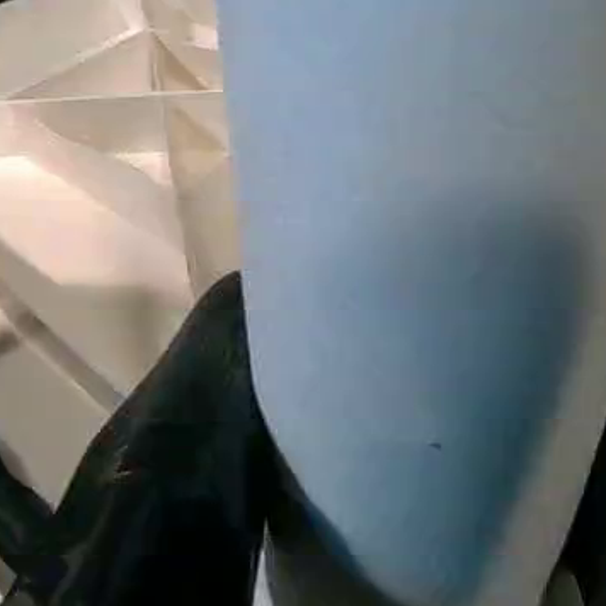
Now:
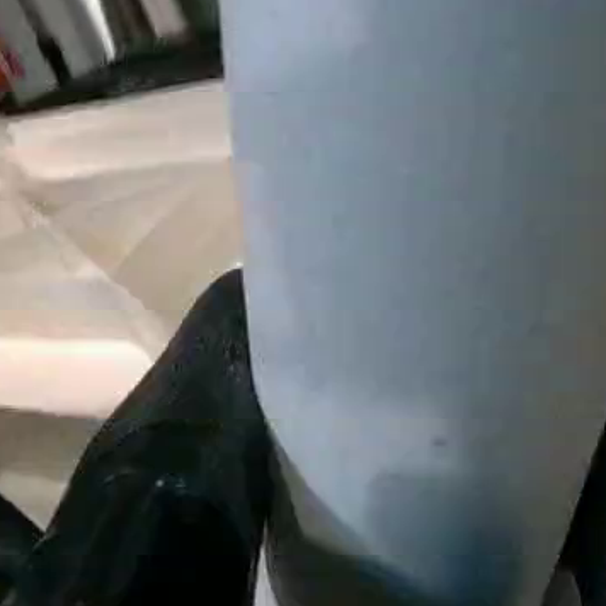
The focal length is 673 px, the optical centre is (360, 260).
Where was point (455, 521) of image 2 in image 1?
moved
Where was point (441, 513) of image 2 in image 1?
moved
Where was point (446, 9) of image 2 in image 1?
out of view
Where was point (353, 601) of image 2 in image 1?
on the gripper
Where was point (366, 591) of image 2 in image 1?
on the gripper
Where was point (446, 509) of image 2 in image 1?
moved
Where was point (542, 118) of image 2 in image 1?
out of view
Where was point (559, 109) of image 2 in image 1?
out of view
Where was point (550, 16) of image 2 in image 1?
out of view
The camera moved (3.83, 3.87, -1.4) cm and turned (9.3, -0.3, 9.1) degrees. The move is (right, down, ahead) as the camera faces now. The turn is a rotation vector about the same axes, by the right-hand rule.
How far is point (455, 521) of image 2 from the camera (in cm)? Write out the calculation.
Match in image 1: it moved, so can't triangulate
Depth by eye ≈ 6.7 cm
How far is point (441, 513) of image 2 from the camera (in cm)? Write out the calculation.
Match in image 1: it moved, so can't triangulate
Depth by eye ≈ 6.7 cm
